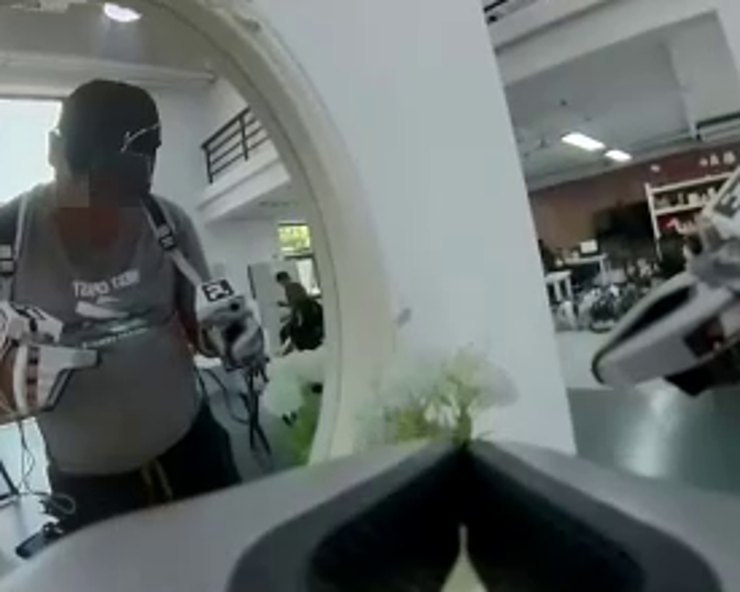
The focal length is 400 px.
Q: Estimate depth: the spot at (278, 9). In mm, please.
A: 399mm
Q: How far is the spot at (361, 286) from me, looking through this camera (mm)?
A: 470mm
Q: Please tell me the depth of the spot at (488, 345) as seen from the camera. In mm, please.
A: 686mm
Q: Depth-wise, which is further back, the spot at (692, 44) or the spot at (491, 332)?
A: The spot at (692, 44)
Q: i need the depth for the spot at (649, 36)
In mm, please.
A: 1907mm
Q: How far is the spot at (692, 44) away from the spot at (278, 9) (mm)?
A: 3207mm
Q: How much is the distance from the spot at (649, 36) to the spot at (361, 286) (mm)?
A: 2825mm
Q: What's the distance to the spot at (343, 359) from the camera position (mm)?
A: 469mm
